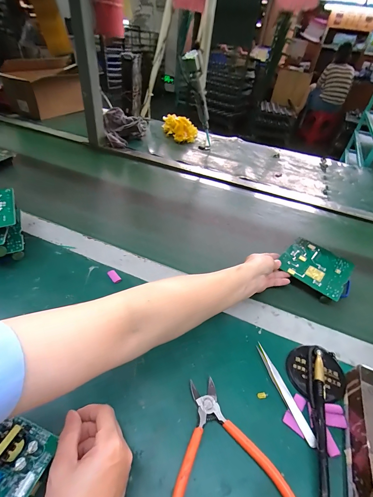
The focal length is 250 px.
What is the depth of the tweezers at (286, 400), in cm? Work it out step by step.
Edge pixels: (258, 344), (315, 447)
Physical size across the line of sight ~ 14.3 cm
Apparent size = sqrt((315 - 258)**2 + (447 - 344)**2) = 118 px
Depth = focal length * physical size / apparent size = 250 * 14.3 / 118 = 30.3 cm
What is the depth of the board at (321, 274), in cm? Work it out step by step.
Edge pixels: (283, 252), (347, 286)
Physical size across the line of sight ~ 13.6 cm
Apparent size = sqrt((347 - 283)**2 + (286 - 252)**2) = 72 px
Depth = focal length * physical size / apparent size = 250 * 13.6 / 72 = 47.2 cm
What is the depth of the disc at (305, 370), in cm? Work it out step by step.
Edge pixels: (287, 374), (344, 374)
Physical size across the line of sight ~ 7.2 cm
Apparent size = 344 - 287 = 57 px
Depth = focal length * physical size / apparent size = 250 * 7.2 / 57 = 31.6 cm
